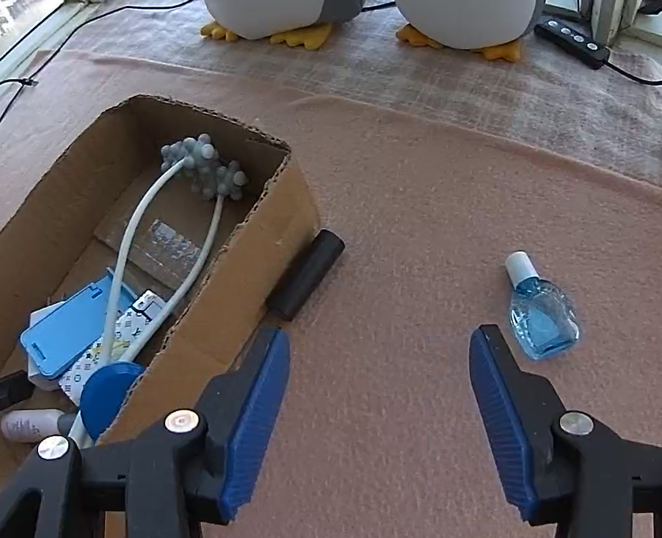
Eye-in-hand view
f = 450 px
Can you tell if the small blue bottle near column 543, row 320 is closer to the camera than the point at column 84, row 296? Yes or no?
=> yes
